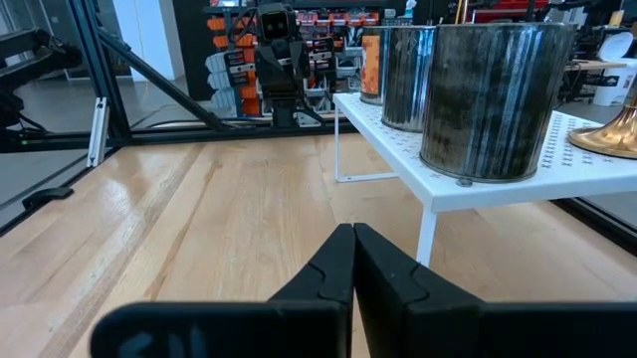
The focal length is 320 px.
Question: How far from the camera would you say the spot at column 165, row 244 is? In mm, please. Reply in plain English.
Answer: Close to 380 mm.

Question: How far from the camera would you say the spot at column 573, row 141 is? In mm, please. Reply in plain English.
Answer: Close to 252 mm.

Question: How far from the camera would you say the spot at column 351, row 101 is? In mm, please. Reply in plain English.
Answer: Close to 418 mm.

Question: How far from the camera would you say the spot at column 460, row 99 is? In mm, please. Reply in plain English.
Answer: Close to 185 mm.

